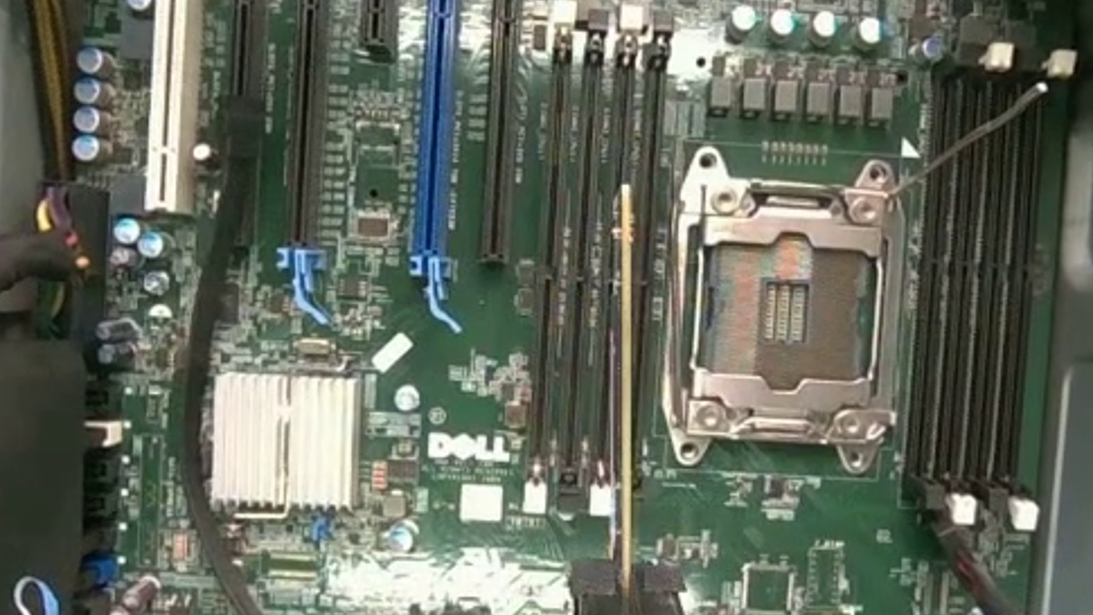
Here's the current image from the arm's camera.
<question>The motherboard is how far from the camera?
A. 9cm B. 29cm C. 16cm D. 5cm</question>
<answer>B</answer>
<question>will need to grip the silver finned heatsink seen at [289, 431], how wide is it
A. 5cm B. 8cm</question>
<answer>A</answer>
